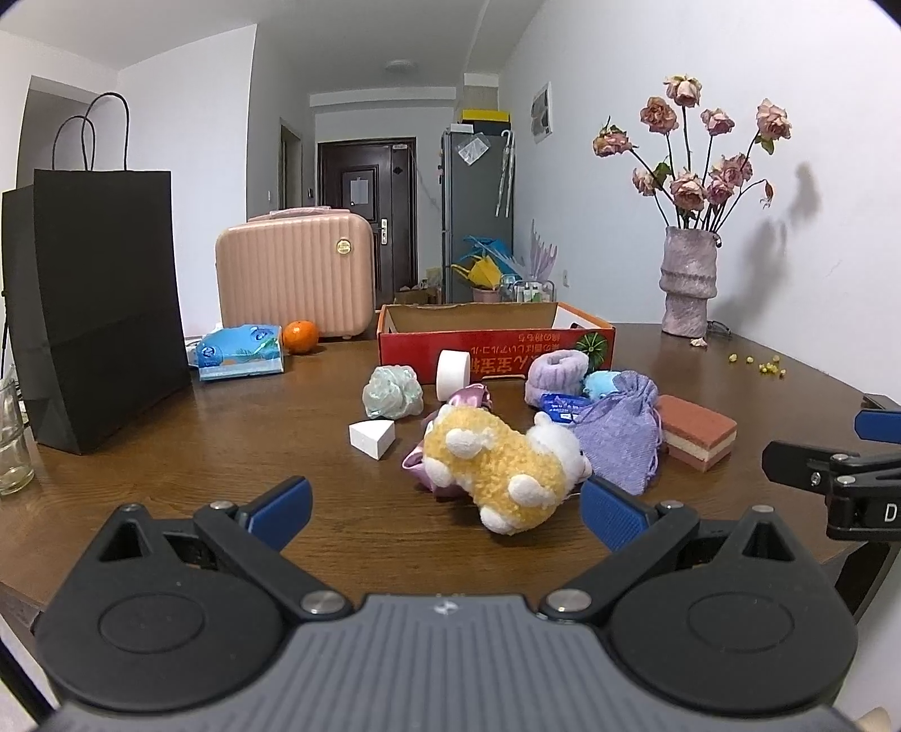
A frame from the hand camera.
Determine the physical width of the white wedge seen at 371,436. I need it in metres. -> 0.042 metres.
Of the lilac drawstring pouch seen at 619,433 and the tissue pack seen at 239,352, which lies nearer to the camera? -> The lilac drawstring pouch.
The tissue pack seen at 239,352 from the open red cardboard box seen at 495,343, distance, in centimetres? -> 36.3 centimetres.
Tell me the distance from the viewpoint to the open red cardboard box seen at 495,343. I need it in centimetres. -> 53.5 centimetres.
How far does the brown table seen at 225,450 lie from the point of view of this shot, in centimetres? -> 37.2 centimetres.
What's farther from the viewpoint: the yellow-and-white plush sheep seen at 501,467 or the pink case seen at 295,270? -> The pink case.
